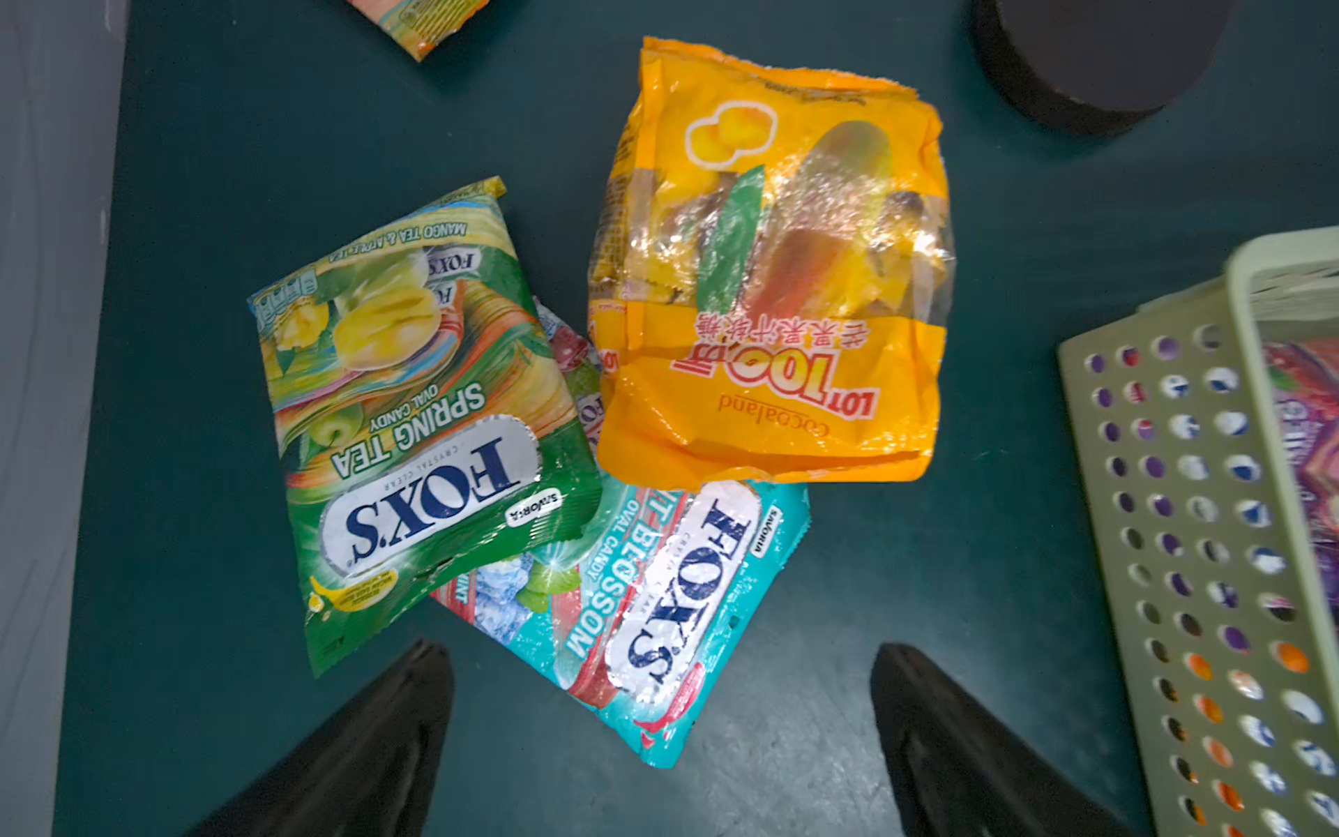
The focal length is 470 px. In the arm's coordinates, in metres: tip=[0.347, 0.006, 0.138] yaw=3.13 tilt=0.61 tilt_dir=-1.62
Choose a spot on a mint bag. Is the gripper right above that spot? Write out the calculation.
Mint bag: at (652, 616)
Going straight down, the gripper lands at: (655, 570)
Gap right in the image ≈ -0.001 m
Gap up in the image ≈ -0.019 m
Image right, in the arm's axes = (cos(yaw), sin(yaw)) = (cos(3.13), sin(3.13)) = (-1.000, 0.012)
Image up, in the arm's axes = (-sin(yaw), cos(yaw)) = (-0.012, -1.000)
Move = gap right * image right + gap up * image up = -0.001 * (-1.000, 0.012) + (-0.019) * (-0.012, -1.000) = (0.001, 0.019) m
Target = tip + move = (0.347, 0.006) + (0.001, 0.019) = (0.348, 0.025) m
Length of the move = sqrt(0.001^2 + 0.019^2) = 0.019 m
Lined up (within 0.02 m)? 0.019 < 0.02, so yes
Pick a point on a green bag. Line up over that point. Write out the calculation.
Green bag: at (421, 427)
Going straight down, the gripper lands at: (655, 570)
Gap right in the image ≈ -0.096 m
Gap up in the image ≈ 0.055 m
Image right, in the arm's axes = (cos(yaw), sin(yaw)) = (cos(3.13), sin(3.13)) = (-1.000, 0.012)
Image up, in the arm's axes = (-sin(yaw), cos(yaw)) = (-0.012, -1.000)
Move = gap right * image right + gap up * image up = -0.096 * (-1.000, 0.012) + 0.055 * (-0.012, -1.000) = (0.095, -0.056) m
Target = tip + move = (0.347, 0.006) + (0.095, -0.056) = (0.442, -0.050) m
Length of the move = sqrt(0.095^2 + (-0.056)^2) = 0.110 m
Lined up before the move (within 0.02 m)? 0.110 >= 0.02, so no
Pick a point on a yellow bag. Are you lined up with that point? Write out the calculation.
Yellow bag: at (774, 291)
Going straight down, the gripper lands at: (655, 570)
Gap right in the image ≈ 0.049 m
Gap up in the image ≈ 0.107 m
Image right, in the arm's axes = (cos(yaw), sin(yaw)) = (cos(3.13), sin(3.13)) = (-1.000, 0.012)
Image up, in the arm's axes = (-sin(yaw), cos(yaw)) = (-0.012, -1.000)
Move = gap right * image right + gap up * image up = 0.049 * (-1.000, 0.012) + 0.107 * (-0.012, -1.000) = (-0.050, -0.106) m
Target = tip + move = (0.347, 0.006) + (-0.050, -0.106) = (0.297, -0.100) m
Length of the move = sqrt((-0.050)^2 + (-0.106)^2) = 0.117 m
Lined up (within 0.02 m)? 0.117 >= 0.02, so no
